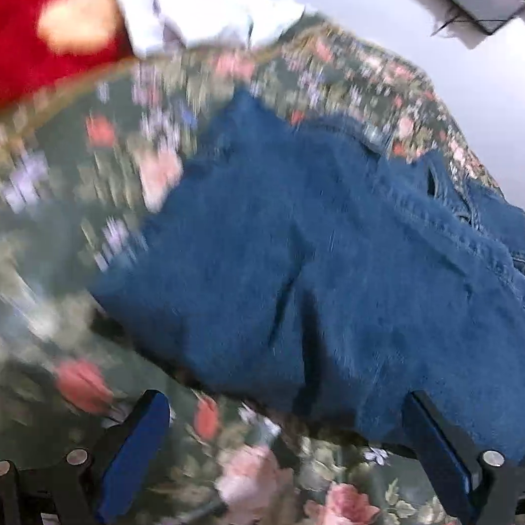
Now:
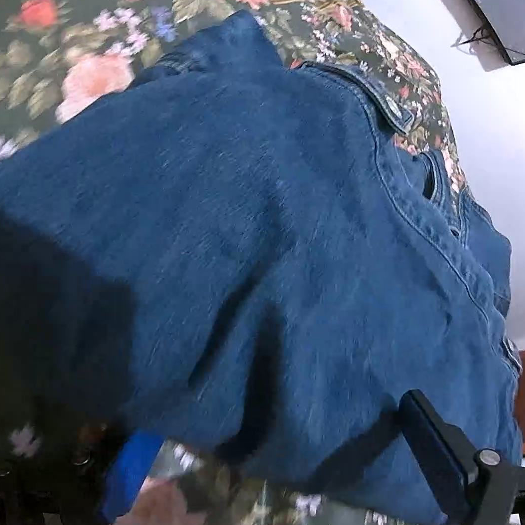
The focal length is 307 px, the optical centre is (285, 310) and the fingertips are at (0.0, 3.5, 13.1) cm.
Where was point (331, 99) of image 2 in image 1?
[323, 147]
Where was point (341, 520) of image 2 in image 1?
[407, 472]
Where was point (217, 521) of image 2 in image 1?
[302, 474]
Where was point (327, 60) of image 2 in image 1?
[318, 102]
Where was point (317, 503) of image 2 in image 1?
[384, 455]
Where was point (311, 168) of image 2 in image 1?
[320, 199]
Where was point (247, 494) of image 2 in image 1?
[324, 452]
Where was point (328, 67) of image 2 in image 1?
[315, 122]
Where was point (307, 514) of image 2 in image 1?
[375, 464]
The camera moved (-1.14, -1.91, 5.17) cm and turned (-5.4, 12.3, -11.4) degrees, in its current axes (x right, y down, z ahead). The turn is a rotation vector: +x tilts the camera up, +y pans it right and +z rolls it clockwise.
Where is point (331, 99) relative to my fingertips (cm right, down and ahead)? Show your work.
Same point in image 1: (323, 147)
Lens distortion: large, but it mostly cancels out here
Without the rotation = (323, 147) rotated by (5.4, -12.3, 11.4) degrees = (293, 116)
Parallax in x = 293 - 331 = -38 px
Pixels from centre = 293 - 285 = 8 px
Depth = (focal length * move right - pixels from centre * move ahead) / parallax = (307 * (-1.14) - 8 * 5.17) / (-38) = (-349.98 - 41.36) / (-38) = -391.34 / (-38) = 10.3 cm
Right of the camera ~ 1.9 cm
Down from the camera ~ -8.6 cm
From the fingertips = (right, down, depth) - fingertips = (1.9, -8.6, 10.3) - (0.0, 3.5, 13.1) = (1.9, -12.1, -2.8) cm
If I closed now, would that point be between the fingertips? no
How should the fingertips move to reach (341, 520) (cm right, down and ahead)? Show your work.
Same point in image 1: (407, 472)
Lens distortion: too large to triangulate
Depth by eye ~ 14.4 cm
Right of the camera ~ 3.2 cm
Down from the camera ~ 12.1 cm
From the fingertips = (right, down, depth) - fingertips = (3.2, 12.1, 14.4) - (0.0, 3.5, 13.1) = (3.2, 8.6, 1.3) cm
If I closed now, would that point be between the fingertips? no
